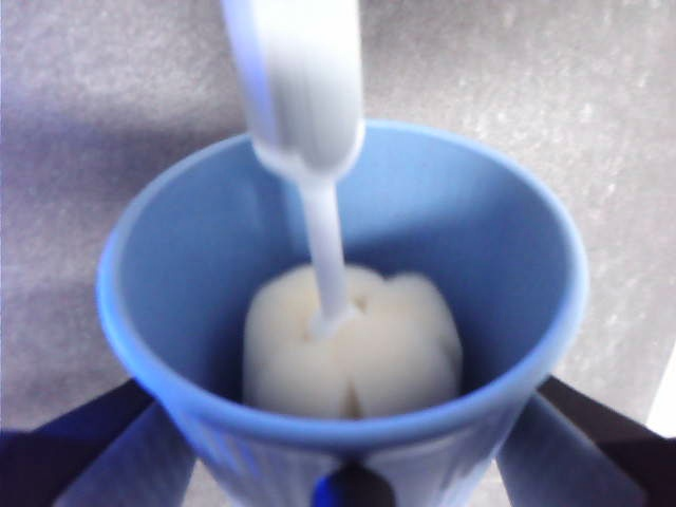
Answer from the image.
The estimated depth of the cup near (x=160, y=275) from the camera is 8.7 centimeters.
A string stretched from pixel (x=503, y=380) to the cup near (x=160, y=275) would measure 6.1 centimeters.
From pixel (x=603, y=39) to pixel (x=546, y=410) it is 25.8 centimeters.
